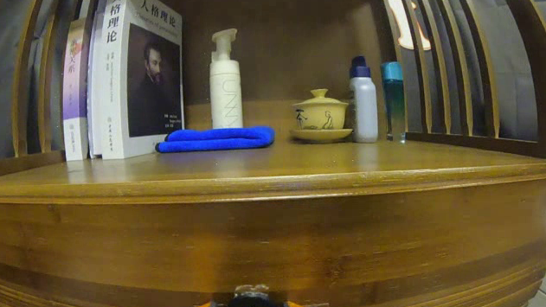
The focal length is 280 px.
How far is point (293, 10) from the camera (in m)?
0.426
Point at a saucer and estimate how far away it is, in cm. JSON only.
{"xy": [323, 137], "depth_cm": 35.7}
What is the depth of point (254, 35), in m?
0.441
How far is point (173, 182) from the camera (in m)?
0.134
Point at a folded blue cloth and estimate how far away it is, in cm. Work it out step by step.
Location: (215, 139)
Edges: (161, 142), (275, 136)
Size in pixels = sqrt((275 - 161)^2 + (142 - 136)^2) = 114 px
Actual size ≈ 14.2 cm
Distance = focal length * actual size / size in pixels = 280 * 14.2 / 114 = 34.9 cm
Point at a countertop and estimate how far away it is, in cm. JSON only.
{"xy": [259, 176], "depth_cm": 13.3}
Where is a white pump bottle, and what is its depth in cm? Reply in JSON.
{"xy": [225, 80], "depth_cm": 36.5}
